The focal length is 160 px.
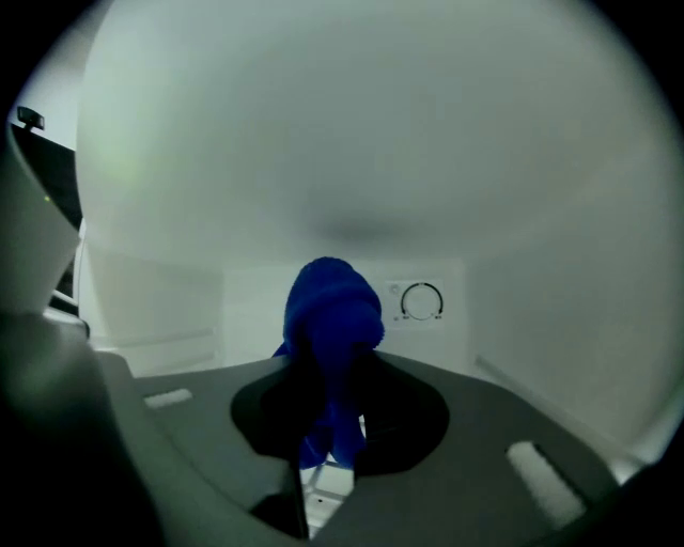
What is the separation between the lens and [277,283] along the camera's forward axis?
0.214 m

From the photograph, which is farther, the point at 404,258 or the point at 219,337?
the point at 219,337

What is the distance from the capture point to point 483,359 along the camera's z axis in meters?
0.108

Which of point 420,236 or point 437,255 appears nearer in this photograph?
point 420,236

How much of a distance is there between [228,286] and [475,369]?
354 millimetres

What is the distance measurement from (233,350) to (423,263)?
0.311 metres

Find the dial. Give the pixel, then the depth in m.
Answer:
[422,302], 0.162 m

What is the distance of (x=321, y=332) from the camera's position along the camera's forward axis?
0.077 metres

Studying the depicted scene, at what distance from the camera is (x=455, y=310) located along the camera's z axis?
15.0 cm

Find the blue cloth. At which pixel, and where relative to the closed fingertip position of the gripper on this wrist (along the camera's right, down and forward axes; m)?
(332, 310), offset (0.001, -0.033, -0.027)

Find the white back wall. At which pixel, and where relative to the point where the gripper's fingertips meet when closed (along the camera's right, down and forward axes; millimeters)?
[251,305], offset (-135, 0, 116)

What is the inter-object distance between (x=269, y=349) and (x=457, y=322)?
0.795 ft

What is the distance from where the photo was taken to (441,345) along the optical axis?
0.489ft

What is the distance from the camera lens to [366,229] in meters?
0.128

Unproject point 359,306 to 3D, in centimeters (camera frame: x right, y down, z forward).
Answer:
(0.8, 1.9, 8.3)

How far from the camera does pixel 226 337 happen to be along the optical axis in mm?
224

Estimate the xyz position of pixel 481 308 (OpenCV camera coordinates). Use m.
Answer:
(0.125, 0.035, 0.121)

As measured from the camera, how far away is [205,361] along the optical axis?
184mm

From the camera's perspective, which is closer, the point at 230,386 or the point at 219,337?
the point at 230,386

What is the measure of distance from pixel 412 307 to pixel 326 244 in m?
0.112
